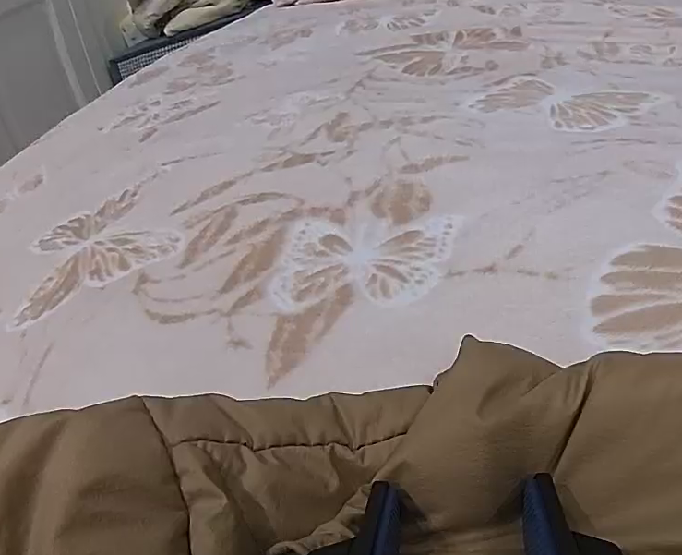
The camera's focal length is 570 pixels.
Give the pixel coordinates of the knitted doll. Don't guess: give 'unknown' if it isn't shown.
unknown
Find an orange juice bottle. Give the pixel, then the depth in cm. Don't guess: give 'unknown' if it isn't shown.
unknown
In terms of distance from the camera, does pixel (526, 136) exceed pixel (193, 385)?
yep
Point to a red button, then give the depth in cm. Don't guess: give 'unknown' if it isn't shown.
unknown
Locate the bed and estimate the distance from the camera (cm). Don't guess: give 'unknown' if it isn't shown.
(454, 129), 28cm
